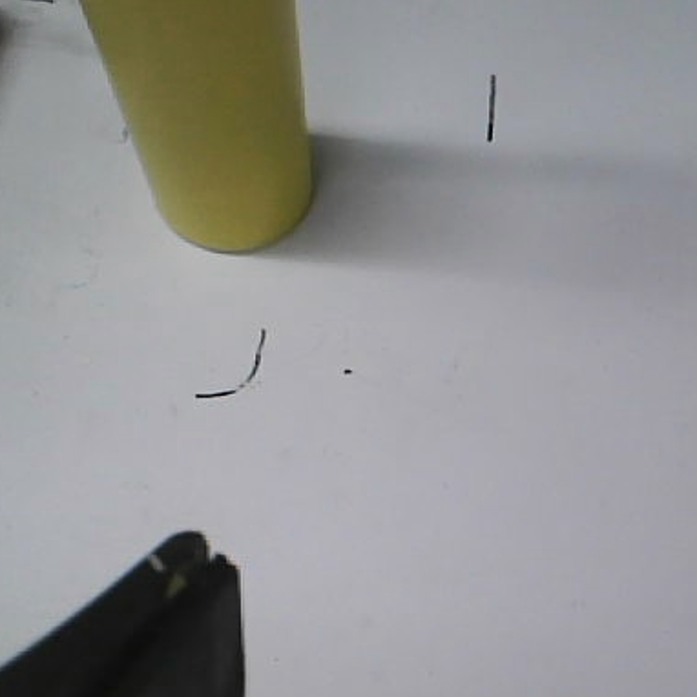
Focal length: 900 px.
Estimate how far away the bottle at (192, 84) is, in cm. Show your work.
Real size ≈ 6.0 cm
Edges: (115, 93), (300, 73)
Size in pixels = sqrt((300 - 115)^2 + (93 - 73)^2) = 186 px
Distance from the camera = focal length * real size / size in pixels = 900 * 6.0 / 186 = 29.0 cm
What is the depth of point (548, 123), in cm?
40.9
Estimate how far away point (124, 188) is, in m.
0.372
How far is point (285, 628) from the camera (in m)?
0.303
